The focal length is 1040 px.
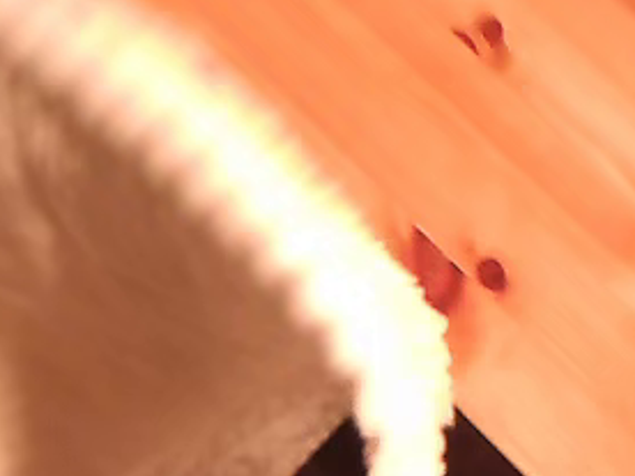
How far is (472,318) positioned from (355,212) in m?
0.067

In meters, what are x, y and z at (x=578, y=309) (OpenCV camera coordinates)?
(0.116, 0.032, 0.458)

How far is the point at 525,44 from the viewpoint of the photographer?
0.510 meters

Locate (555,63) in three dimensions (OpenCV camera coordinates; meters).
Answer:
(0.118, -0.087, 0.511)

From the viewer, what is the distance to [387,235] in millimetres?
445

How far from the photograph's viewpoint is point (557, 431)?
1.416ft

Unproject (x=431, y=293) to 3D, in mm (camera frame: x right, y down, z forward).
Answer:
(48, 23, 441)

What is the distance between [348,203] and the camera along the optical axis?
0.446 m

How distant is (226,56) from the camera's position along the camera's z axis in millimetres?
458

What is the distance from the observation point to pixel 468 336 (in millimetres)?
437

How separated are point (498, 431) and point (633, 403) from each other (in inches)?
2.65

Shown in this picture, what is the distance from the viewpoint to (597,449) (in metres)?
0.434

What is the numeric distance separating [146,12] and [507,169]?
176 mm

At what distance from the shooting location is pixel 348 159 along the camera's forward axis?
0.455 metres

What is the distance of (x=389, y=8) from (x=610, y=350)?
19.0cm

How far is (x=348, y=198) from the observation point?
446 mm
